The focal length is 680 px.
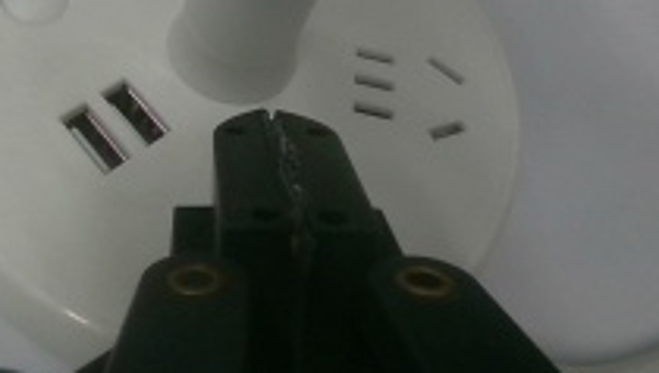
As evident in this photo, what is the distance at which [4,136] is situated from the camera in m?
0.105

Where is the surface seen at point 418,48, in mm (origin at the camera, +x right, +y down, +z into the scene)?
(17, -28, 140)

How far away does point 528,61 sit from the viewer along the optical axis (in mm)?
191

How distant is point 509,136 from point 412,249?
0.034 meters

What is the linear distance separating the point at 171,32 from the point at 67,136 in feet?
0.091

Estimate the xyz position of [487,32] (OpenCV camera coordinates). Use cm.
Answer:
(3.2, -3.2, 14.8)

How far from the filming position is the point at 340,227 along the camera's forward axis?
0.257ft

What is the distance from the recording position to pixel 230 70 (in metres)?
0.114

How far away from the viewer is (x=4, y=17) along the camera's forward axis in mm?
114

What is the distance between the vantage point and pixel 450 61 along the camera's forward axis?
0.141 metres

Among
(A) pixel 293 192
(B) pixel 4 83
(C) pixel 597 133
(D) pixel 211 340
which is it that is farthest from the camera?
(C) pixel 597 133

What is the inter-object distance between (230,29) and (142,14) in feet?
0.084

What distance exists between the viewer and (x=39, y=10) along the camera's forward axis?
117mm

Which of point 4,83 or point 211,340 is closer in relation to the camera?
point 211,340

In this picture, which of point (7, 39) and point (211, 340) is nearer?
point (211, 340)

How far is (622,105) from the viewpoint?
0.194m

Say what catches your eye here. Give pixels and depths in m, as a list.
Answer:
- round button (32,1): 0.117 m

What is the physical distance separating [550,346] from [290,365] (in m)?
0.092
